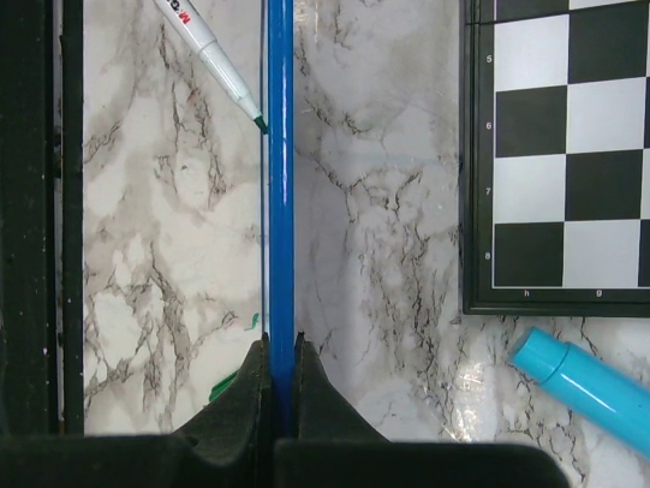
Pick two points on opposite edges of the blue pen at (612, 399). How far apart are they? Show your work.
Physical span ~ 3.0 cm
Opposite edges: (596, 424), (628, 377)
Span in the image = sqrt((628 - 596)**2 + (424 - 377)**2) = 57 px
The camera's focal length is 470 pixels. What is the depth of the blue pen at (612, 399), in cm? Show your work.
Depth = focal length * physical span / span in the image = 470 * 3.0 / 57 = 24.7 cm
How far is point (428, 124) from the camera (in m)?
0.285
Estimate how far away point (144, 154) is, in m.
0.338
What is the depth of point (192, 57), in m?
0.322
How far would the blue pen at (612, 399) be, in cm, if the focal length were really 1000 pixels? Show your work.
Depth = focal length * physical span / span in the image = 1000 * 3.0 / 57 = 52.6 cm
